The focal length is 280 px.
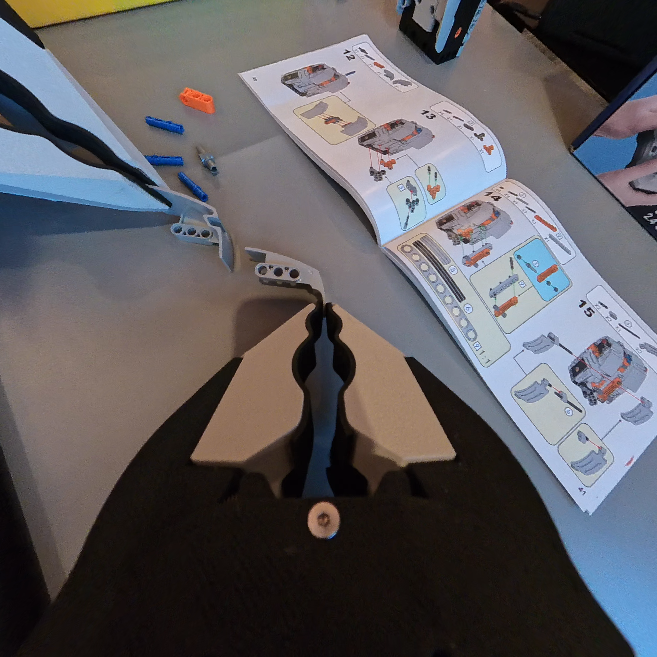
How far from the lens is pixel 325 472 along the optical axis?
0.449 feet

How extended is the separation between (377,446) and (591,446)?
0.166 metres

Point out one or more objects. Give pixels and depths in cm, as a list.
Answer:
- grey table (106, 337): 14.4 cm
- open booklet (444, 220): 18.7 cm
- grey pin (208, 164): 17.9 cm

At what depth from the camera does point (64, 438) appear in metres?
0.128

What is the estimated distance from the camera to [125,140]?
5.27 inches

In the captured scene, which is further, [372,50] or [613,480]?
[372,50]

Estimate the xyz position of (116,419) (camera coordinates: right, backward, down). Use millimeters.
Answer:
(-102, -133, 44)

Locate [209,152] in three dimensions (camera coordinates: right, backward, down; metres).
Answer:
(-0.078, -0.181, -0.116)

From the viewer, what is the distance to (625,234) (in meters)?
0.210

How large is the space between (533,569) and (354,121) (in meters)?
0.248

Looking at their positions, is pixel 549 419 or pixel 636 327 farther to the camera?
pixel 636 327

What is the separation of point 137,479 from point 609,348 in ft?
0.822

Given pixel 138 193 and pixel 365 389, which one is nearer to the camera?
pixel 365 389

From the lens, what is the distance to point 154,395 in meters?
0.138

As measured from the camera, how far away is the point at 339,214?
0.186 m

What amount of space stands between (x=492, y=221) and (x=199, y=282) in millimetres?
194

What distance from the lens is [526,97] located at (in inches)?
9.79

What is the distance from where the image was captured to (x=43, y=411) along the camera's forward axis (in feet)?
0.428
